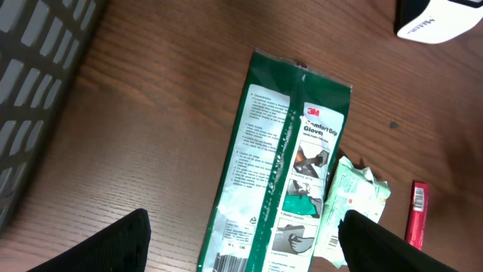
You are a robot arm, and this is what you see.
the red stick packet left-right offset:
right: 25.7 cm
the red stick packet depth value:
35.6 cm
